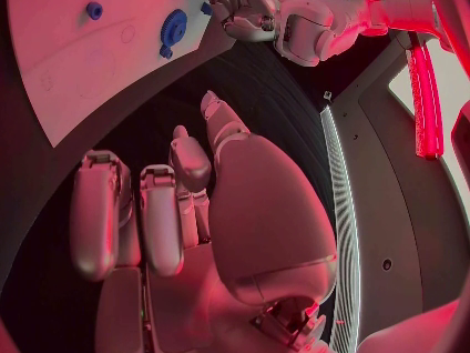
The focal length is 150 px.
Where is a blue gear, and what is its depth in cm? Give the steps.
Location: (173, 30)
Opposite edges: (166, 44), (182, 11)
Span in the image = sqrt((182 - 166)**2 + (44 - 11)**2) = 37 px
Physical span ~ 5.6 cm
Distance from the camera = focal length * physical span / span in the image = 150 * 5.6 / 37 = 22.7 cm
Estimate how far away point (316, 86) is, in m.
2.450
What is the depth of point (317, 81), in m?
2.426
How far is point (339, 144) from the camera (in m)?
1.817
